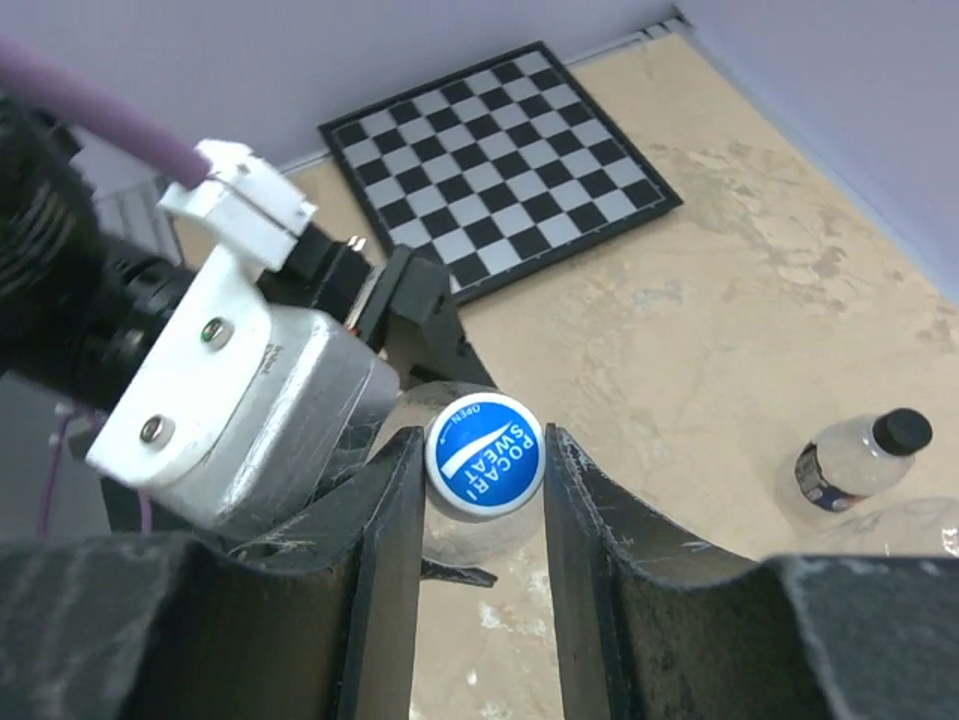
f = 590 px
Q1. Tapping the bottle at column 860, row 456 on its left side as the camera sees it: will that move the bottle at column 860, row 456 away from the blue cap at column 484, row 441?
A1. Yes.

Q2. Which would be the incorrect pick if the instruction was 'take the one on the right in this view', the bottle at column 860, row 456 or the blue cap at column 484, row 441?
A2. The blue cap.

